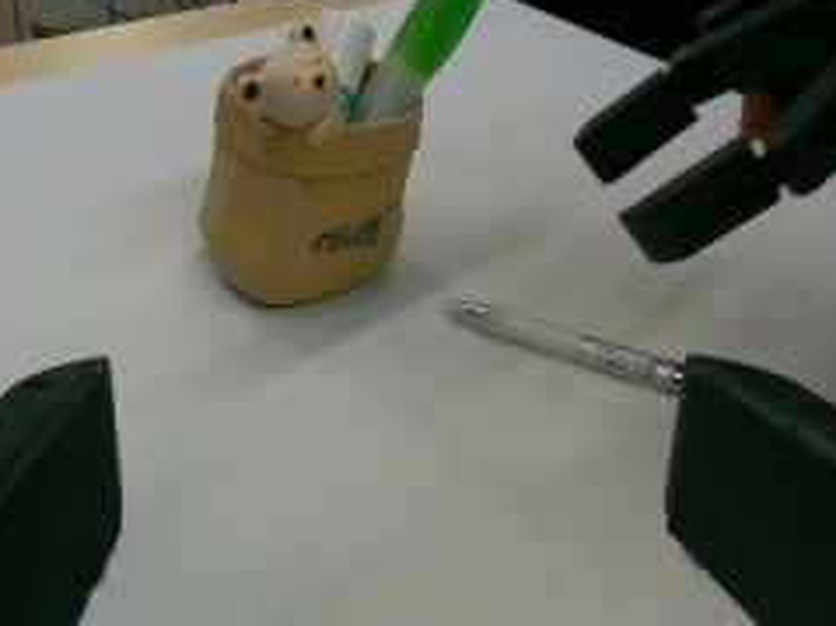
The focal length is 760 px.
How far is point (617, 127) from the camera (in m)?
0.279
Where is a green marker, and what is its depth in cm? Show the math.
Location: (435, 22)
Edges: (395, 32), (443, 61)
Apparent size = √((443 - 395)² + (61 - 32)²) = 56 px
Physical size ≈ 2.1 cm
Depth = focal length · physical size / apparent size = 760 · 2.1 / 56 = 28.5 cm
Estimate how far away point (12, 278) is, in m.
0.300
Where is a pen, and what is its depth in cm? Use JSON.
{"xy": [610, 358], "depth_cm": 29.5}
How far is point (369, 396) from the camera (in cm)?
27.6
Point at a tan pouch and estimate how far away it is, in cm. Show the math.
Location: (302, 201)
Edges: (211, 173), (401, 206)
Apparent size = √((401 - 211)² + (206 - 173)²) = 193 px
Physical size ≈ 7.4 cm
Depth = focal length · physical size / apparent size = 760 · 7.4 / 193 = 29.1 cm
